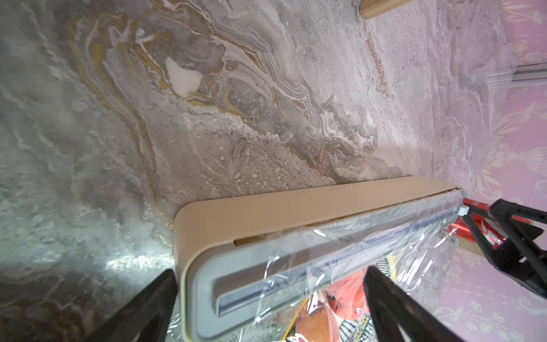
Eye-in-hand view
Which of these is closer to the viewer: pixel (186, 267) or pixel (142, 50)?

Pixel (186, 267)

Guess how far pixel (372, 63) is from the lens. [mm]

207 millimeters

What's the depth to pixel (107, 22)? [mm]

98 millimeters

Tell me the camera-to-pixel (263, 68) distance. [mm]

145 millimeters

